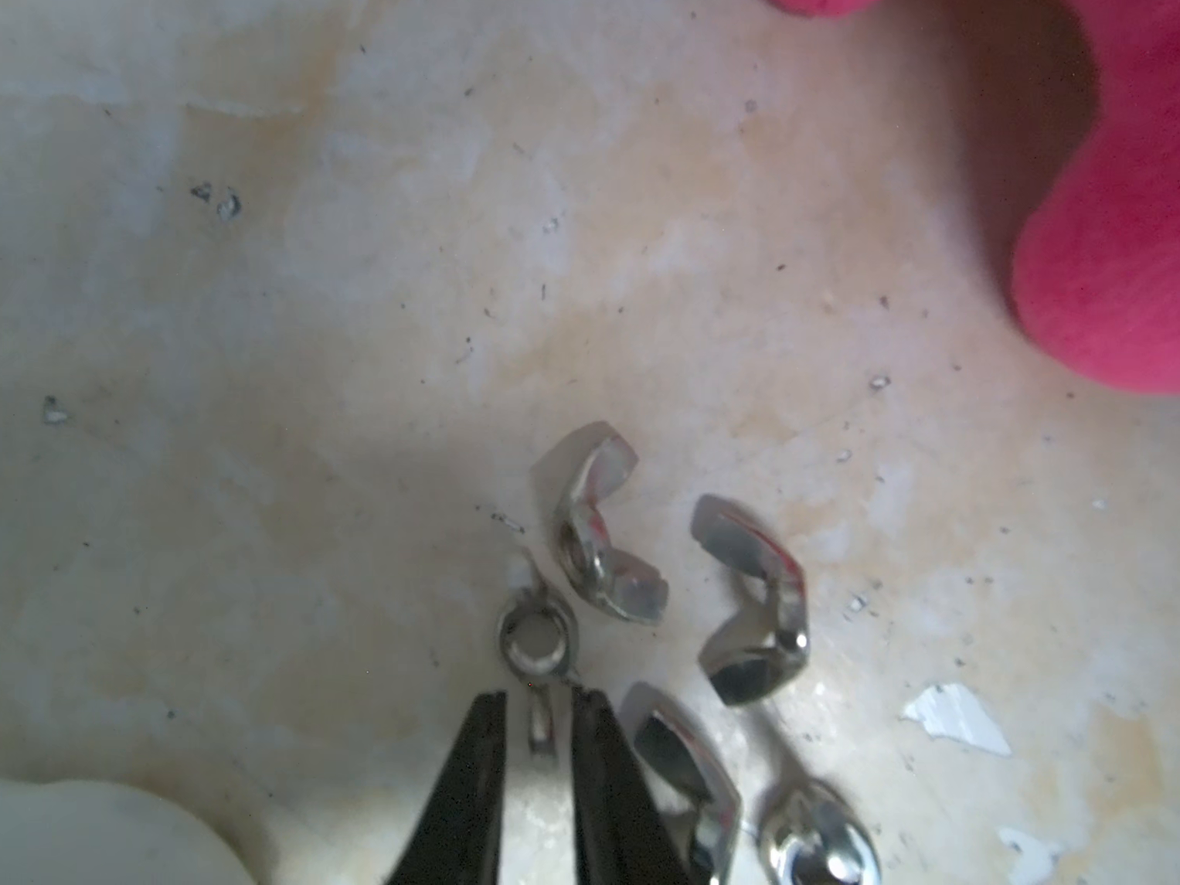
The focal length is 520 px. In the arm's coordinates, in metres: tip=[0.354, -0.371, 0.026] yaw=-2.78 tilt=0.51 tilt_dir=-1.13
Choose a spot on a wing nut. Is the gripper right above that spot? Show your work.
Wing nut: pixel (536, 648)
Going straight down, the gripper lands at: (555, 699)
Error right in the picture ~ -0.004 m
Error up in the picture ~ 0.010 m
Picture right, in the arm's axes = (cos(yaw), sin(yaw)) = (cos(-2.78), sin(-2.78)) = (-0.935, -0.354)
Picture up, in the arm's axes = (-sin(yaw), cos(yaw)) = (0.354, -0.935)
Move = error right * picture right + error up * picture up = -0.004 * (-0.935, -0.354) + 0.010 * (0.354, -0.935) = (0.007, -0.008) m
Goal = tip + move = (0.354, -0.371) + (0.007, -0.008) = (0.361, -0.379) m
Distance to move = sqrt(0.007**2 + (-0.008)**2) = 0.011 m
Lined up (within 0.02 m)? 0.011 < 0.02, so yes
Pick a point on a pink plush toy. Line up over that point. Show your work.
Pink plush toy: pixel (1154, 199)
Going straight down, the gripper lands at: (555, 699)
Error right in the picture ~ 0.076 m
Error up in the picture ~ 0.075 m
Picture right, in the arm's axes = (cos(yaw), sin(yaw)) = (cos(-2.78), sin(-2.78)) = (-0.935, -0.354)
Picture up, in the arm's axes = (-sin(yaw), cos(yaw)) = (0.354, -0.935)
Move = error right * picture right + error up * picture up = 0.076 * (-0.935, -0.354) + 0.075 * (0.354, -0.935) = (-0.045, -0.097) m
Goal = tip + move = (0.354, -0.371) + (-0.045, -0.097) = (0.309, -0.468) m
Distance to move = sqrt((-0.045)**2 + (-0.097)**2) = 0.107 m
Already lined up (within 0.02 m)? 0.107 >= 0.02, so no
